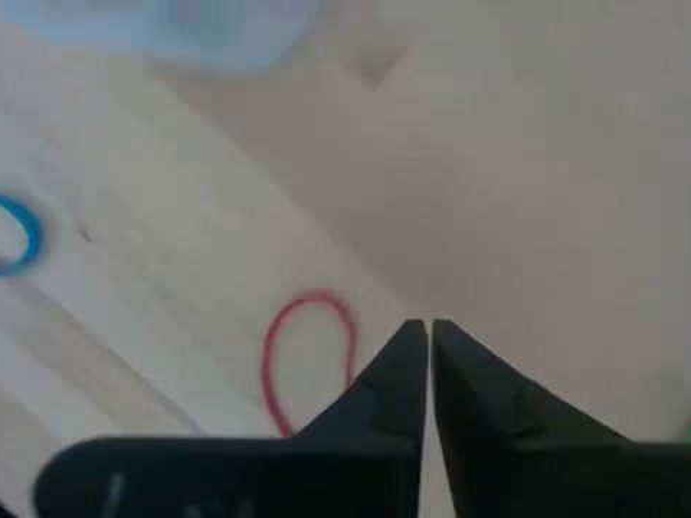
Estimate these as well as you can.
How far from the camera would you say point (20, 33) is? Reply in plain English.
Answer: Somewhere near 172 millimetres.
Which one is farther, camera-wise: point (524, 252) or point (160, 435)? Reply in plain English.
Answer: Point (160, 435) is the farther one.
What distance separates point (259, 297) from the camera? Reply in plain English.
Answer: 178 millimetres from the camera.
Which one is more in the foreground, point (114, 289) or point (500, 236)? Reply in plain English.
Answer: It's point (500, 236).
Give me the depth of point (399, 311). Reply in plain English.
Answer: It's about 171 millimetres away.
